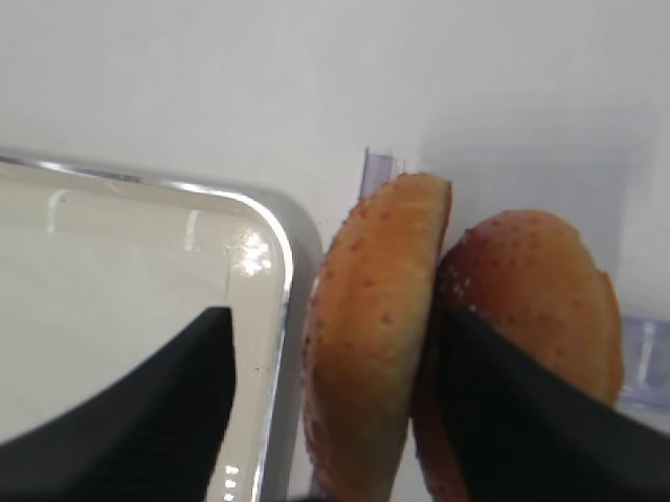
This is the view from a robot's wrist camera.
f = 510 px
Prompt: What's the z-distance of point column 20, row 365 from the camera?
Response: 22.6 cm

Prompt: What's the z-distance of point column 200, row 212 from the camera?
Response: 21.4 cm

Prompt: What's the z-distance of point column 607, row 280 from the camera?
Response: 12.2 cm

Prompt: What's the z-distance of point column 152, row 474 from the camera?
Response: 7.1 cm

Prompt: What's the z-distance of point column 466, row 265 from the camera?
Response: 13.7 cm

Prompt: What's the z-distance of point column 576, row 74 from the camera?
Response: 19.8 cm

